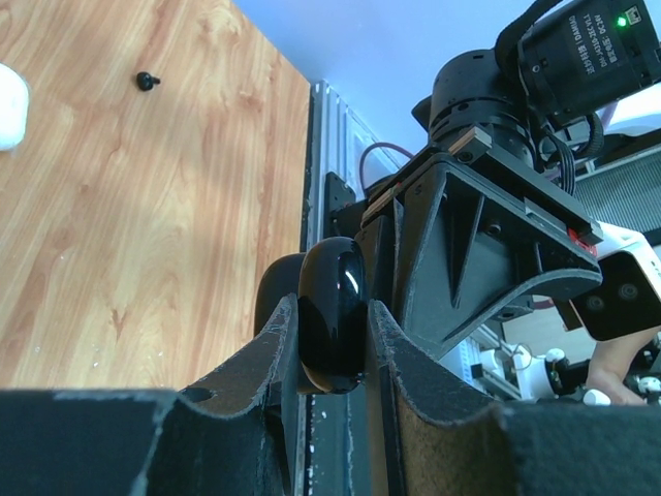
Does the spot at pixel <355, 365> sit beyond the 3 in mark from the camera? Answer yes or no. yes
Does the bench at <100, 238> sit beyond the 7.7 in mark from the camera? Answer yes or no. yes
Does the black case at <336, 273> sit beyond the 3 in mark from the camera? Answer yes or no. yes
